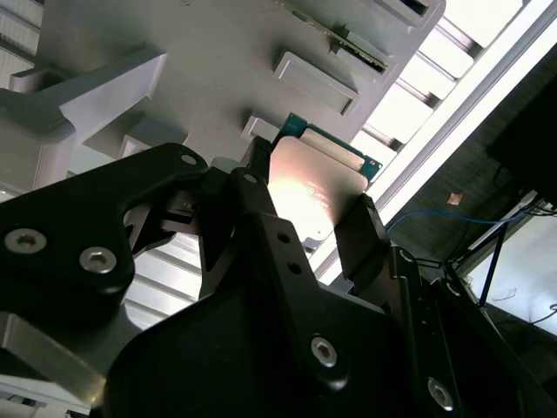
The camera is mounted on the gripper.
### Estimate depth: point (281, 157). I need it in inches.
around 5.5 in

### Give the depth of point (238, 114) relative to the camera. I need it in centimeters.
around 24.5 cm

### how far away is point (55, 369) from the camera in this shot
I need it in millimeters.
around 60 mm

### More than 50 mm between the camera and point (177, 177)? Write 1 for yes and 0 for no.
1

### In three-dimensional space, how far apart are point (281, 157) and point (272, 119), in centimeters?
around 11.5 cm

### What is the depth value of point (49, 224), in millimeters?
around 67 mm

